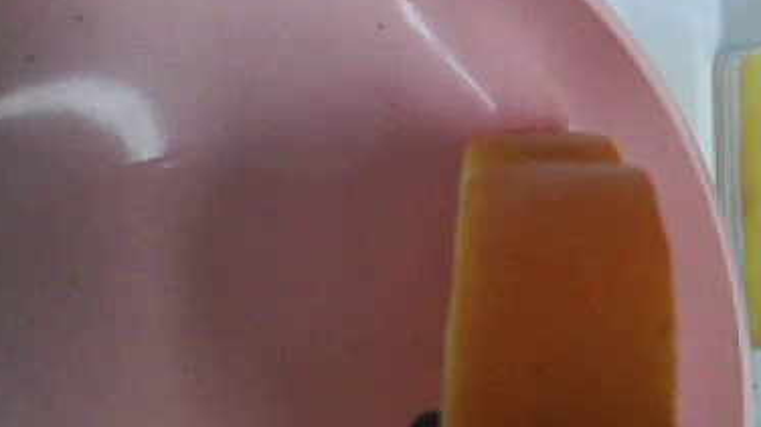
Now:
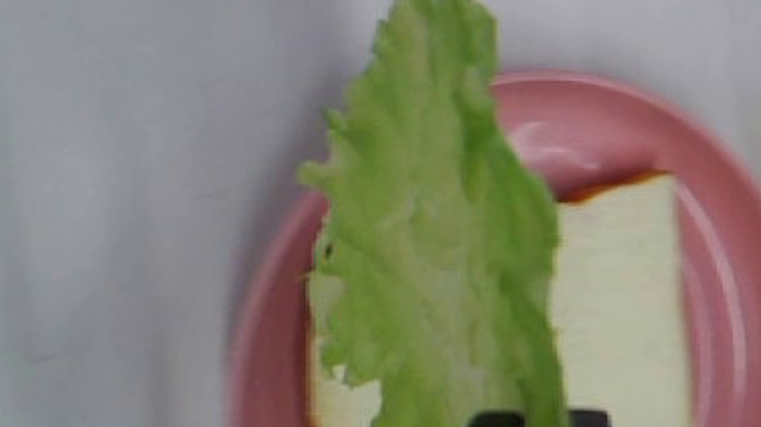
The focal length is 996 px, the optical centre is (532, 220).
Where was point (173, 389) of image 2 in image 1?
out of view
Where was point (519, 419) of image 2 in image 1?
on the gripper
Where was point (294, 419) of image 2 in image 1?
out of view
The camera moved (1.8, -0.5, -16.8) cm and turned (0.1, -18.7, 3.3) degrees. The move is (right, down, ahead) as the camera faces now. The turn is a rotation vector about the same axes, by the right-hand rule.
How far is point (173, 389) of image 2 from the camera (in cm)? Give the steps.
Match in image 1: out of view, so can't triangulate
Depth by eye ≈ 30.2 cm
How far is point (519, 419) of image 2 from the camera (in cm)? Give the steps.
Match in image 1: it moves with the camera, so can't triangulate
Depth by eye ≈ 11.3 cm
